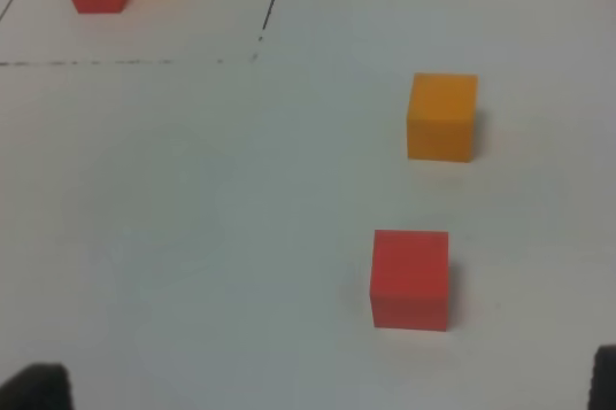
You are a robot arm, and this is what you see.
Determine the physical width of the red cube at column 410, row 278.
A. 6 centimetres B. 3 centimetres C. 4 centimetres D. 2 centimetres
C
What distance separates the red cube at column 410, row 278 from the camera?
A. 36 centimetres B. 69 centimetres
A
